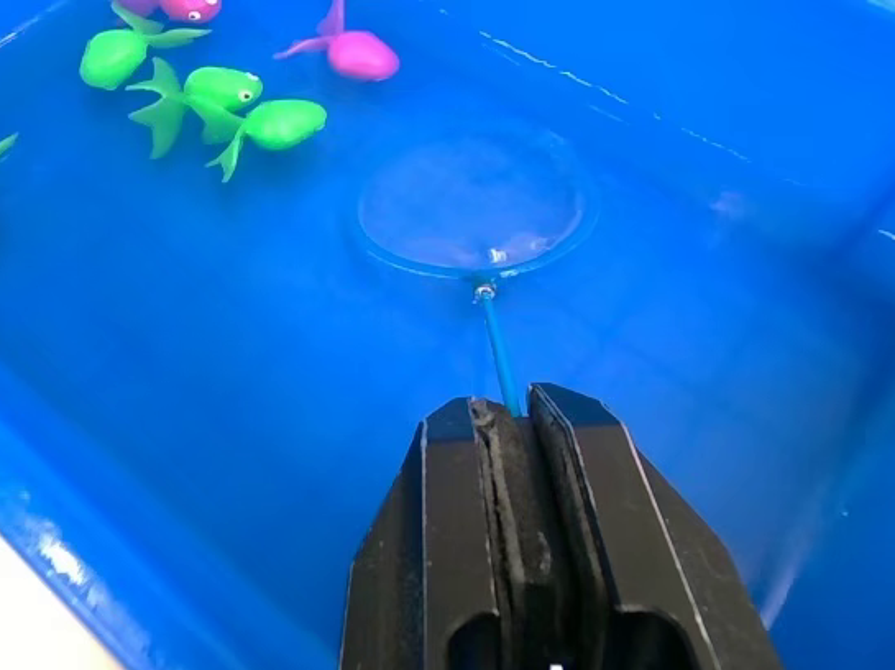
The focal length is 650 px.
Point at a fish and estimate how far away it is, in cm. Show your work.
Position in the image: (212, 89)
Opposite edges: (134, 121), (224, 68)
Size in pixels = sqrt((224 - 134)^2 + (121 - 68)^2) = 104 px
Real size ≈ 3.3 cm
Depth = focal length * real size / size in pixels = 650 * 3.3 / 104 = 20.6 cm
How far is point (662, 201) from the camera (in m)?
0.187
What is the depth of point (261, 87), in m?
0.198
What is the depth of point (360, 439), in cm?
15.4
